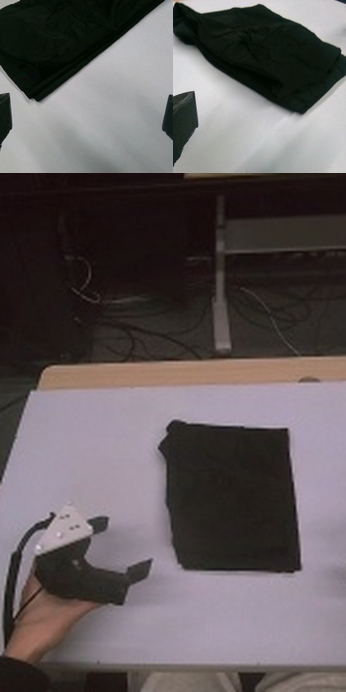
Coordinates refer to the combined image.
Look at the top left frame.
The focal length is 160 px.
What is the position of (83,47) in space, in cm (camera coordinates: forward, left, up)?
(19.5, 0.4, 4.8)

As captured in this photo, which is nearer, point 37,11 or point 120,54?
point 120,54

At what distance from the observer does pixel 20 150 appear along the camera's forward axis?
0.455 ft

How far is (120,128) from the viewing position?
0.447ft

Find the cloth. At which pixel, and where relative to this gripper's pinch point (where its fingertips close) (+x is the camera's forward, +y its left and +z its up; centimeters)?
(62, 32), offset (10.1, 3.0, 8.2)

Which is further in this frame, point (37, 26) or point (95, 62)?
point (37, 26)

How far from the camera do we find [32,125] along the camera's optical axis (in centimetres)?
15.2

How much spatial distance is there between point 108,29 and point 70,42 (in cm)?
5.1

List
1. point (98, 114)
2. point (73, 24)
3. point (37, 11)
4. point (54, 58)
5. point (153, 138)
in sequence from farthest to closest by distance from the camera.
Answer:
point (37, 11) → point (73, 24) → point (54, 58) → point (98, 114) → point (153, 138)

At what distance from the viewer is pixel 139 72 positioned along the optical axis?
0.172 m

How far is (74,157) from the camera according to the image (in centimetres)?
12.8

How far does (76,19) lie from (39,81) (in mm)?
107

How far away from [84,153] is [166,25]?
0.621ft

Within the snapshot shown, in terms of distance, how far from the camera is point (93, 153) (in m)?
0.127

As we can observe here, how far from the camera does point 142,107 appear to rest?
0.146 metres

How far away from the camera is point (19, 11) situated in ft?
0.818

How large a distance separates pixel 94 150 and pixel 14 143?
3.06 inches

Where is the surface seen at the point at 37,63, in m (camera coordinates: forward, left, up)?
(0.181, 0.058, 0.027)
